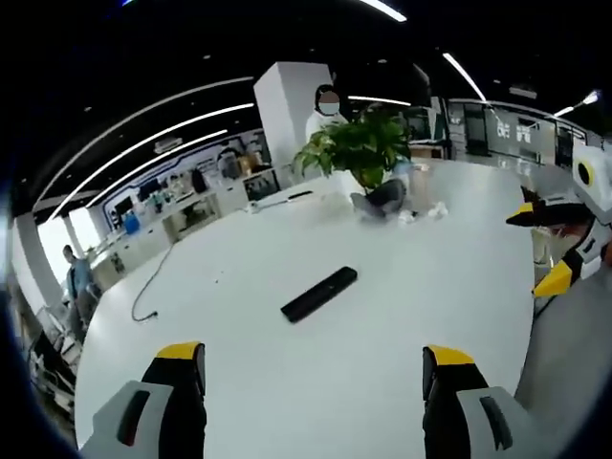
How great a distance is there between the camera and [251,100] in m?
4.013

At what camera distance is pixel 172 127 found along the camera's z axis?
3255 mm

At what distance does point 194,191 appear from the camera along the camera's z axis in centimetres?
304.5

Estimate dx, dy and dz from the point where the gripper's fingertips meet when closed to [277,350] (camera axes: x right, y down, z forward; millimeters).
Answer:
(-56, 103, 143)

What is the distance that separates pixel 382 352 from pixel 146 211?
11.492 feet

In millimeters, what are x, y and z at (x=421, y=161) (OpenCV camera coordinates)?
(709, -582, 1157)

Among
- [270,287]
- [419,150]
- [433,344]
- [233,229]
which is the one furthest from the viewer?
[419,150]

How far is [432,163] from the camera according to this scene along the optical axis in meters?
1.031

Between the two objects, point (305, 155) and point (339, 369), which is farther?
point (305, 155)

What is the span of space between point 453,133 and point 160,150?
8669mm

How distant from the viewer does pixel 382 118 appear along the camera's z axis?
1.683 feet

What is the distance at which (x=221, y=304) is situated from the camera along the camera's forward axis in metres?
0.383

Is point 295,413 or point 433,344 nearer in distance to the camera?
point 295,413

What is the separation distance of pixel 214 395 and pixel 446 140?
1.868m

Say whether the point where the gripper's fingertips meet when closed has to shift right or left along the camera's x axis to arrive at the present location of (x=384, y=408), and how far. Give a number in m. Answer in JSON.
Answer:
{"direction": "right", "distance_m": 0.078}

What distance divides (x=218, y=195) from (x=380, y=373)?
2777mm

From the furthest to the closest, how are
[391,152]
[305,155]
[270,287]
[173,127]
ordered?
[173,127]
[305,155]
[391,152]
[270,287]

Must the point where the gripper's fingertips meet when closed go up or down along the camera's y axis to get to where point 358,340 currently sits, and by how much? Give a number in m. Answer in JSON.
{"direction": "down", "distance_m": 0.079}

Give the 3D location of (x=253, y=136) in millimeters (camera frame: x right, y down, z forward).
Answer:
(-1877, -3274, 5148)

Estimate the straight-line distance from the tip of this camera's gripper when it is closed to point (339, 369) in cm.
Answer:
14.7

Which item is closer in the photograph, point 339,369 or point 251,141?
point 339,369

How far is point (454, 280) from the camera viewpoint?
0.947 ft

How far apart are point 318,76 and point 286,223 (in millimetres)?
3194

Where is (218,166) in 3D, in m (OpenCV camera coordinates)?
(-1.770, -1.431, 3.117)

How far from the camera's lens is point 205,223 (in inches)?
143.26

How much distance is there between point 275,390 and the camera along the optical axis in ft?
0.686

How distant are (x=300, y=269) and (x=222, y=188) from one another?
2494 mm
